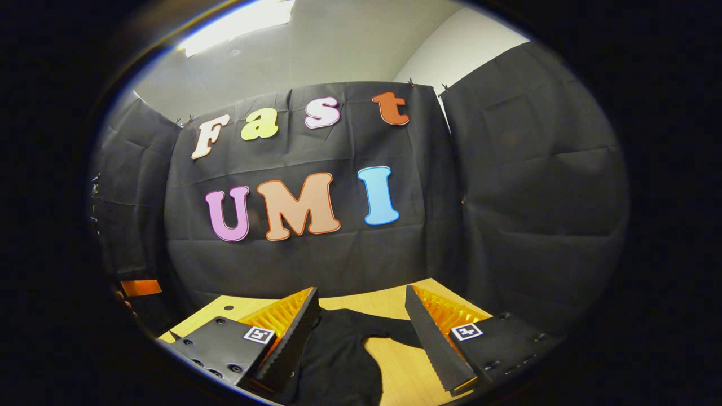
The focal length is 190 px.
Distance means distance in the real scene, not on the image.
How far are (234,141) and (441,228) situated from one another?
1.22 metres

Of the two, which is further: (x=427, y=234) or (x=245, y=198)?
(x=427, y=234)

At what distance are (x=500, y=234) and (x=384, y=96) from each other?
3.546 ft

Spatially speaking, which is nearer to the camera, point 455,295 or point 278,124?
point 455,295

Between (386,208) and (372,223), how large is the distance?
0.325 feet

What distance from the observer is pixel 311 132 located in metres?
0.81

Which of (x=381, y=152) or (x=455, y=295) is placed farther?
(x=381, y=152)

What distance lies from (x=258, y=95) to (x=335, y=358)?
4.662ft

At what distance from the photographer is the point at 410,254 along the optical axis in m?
0.84

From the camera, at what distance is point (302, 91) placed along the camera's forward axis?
2.643 feet

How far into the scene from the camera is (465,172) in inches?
36.05

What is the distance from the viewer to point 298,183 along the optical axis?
2.596 feet

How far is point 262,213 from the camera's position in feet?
2.53

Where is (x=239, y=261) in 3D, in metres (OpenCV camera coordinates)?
(-0.567, 0.229, 0.755)

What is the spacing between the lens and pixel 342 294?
0.81 meters

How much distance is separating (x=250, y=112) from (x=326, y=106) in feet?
1.47

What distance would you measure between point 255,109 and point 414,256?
1.25 metres

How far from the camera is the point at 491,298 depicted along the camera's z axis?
76.8 centimetres

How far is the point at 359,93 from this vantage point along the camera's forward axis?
33.23 inches

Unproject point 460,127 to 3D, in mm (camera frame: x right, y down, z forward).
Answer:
(623, -631, 858)

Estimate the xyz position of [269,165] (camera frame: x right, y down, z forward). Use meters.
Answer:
(-0.410, -0.294, 0.780)
